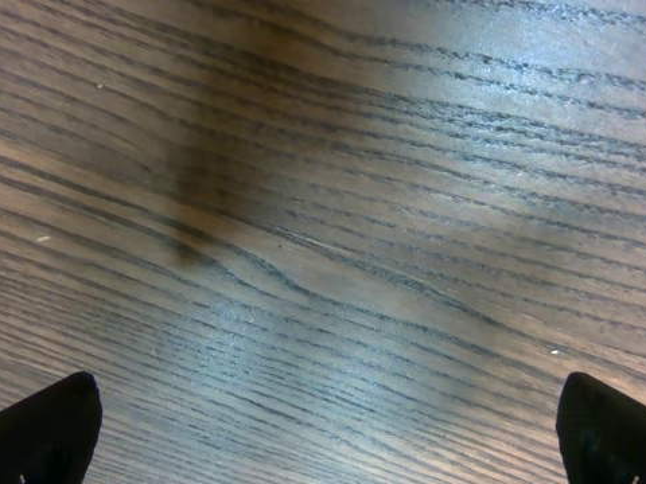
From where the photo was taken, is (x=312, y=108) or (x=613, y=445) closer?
(x=613, y=445)

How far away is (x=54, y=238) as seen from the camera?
0.121 m

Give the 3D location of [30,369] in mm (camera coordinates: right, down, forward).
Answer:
(-94, 41, 138)

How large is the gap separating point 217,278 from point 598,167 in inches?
3.94

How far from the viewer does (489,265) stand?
0.114 m

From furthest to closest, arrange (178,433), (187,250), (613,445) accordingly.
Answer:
(178,433) → (187,250) → (613,445)

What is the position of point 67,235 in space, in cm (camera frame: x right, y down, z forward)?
(-7.1, -0.2, 12.0)

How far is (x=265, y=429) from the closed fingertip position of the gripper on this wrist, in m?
0.054

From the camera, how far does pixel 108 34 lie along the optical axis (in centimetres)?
10.1

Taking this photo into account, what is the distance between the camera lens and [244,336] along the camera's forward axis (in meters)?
0.127

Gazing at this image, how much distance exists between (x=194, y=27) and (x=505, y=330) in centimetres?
11.0

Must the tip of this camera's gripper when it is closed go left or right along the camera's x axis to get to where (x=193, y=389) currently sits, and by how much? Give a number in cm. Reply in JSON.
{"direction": "left", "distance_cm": 3.9}

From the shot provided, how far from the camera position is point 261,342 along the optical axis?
12.8cm

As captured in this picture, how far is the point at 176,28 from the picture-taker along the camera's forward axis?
99 mm

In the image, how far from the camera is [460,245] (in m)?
0.112

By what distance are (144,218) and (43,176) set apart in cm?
2.8

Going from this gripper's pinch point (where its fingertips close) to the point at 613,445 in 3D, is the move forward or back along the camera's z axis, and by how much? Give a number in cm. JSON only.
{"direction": "back", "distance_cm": 2.4}

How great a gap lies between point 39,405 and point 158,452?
81 millimetres

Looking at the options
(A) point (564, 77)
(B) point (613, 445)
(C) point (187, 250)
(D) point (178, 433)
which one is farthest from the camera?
(D) point (178, 433)

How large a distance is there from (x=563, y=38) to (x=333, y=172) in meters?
0.058

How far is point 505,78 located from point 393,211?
1.55 inches

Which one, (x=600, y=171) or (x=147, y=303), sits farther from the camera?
(x=147, y=303)

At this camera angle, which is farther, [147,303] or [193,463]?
[193,463]

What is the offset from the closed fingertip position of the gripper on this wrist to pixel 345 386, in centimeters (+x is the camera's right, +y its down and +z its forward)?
(0.8, 0.9, 3.6)

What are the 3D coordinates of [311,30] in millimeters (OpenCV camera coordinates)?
(-3, -47, 97)

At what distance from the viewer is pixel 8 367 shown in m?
0.139

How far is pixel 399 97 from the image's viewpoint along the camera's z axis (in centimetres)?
10.1
